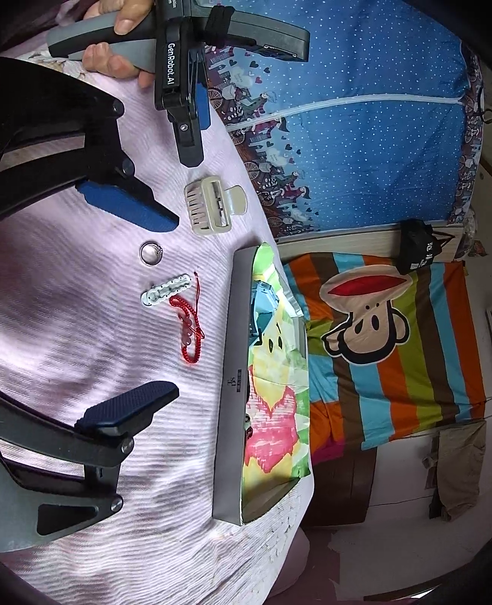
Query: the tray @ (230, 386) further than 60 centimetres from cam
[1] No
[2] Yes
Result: [1]
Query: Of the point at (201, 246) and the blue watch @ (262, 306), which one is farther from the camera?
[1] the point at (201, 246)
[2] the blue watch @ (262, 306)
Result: [2]
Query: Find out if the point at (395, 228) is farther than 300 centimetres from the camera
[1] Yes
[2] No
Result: [2]
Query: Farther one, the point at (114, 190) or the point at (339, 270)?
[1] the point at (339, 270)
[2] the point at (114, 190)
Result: [1]
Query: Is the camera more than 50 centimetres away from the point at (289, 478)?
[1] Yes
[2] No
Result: [2]
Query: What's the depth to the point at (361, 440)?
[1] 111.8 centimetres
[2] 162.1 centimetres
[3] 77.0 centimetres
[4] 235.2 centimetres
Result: [1]
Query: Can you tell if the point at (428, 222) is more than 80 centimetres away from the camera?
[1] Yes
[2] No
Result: [1]
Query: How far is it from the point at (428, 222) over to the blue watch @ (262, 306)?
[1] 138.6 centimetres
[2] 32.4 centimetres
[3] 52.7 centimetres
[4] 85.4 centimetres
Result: [1]
